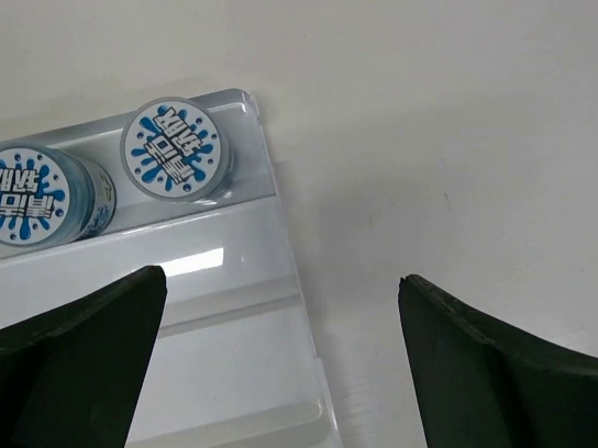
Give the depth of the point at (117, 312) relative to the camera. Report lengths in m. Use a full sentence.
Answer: The point at (117, 312) lies at roughly 0.112 m from the camera.
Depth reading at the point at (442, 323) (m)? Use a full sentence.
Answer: Judging by eye, the point at (442, 323) is 0.104 m from the camera.
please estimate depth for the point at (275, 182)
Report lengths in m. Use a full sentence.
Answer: Measured from the camera, the point at (275, 182) is 0.332 m away.
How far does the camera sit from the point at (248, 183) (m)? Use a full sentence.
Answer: Relative to the camera, the point at (248, 183) sits at a depth of 0.332 m.
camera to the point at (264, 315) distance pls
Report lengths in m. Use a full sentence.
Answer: In camera coordinates, the point at (264, 315) has a depth of 0.336 m.
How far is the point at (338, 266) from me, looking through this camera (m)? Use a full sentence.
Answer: From the viewpoint of this photo, the point at (338, 266) is 0.341 m away.
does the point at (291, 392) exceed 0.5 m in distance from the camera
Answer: Nope.
